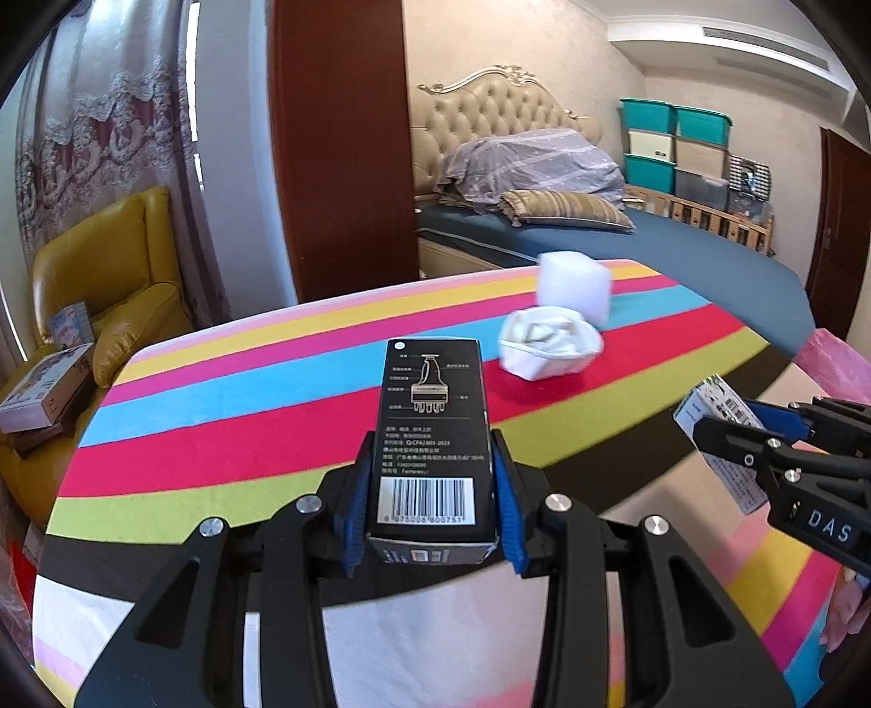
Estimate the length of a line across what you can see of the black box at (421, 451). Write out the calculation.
Real span ≈ 3.9 cm
Endpoints: (374, 451), (491, 451)
Span in pixels = 491 − 374 = 117 px
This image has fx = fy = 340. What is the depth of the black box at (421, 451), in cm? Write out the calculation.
Depth = focal length × real span ÷ span in pixels = 340 × 3.9 ÷ 117 = 11.3 cm
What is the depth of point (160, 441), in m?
0.207
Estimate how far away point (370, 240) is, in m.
0.658
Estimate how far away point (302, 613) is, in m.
0.044
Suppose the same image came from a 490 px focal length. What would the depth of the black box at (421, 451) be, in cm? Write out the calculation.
Depth = focal length × real span ÷ span in pixels = 490 × 3.9 ÷ 117 = 16.3 cm
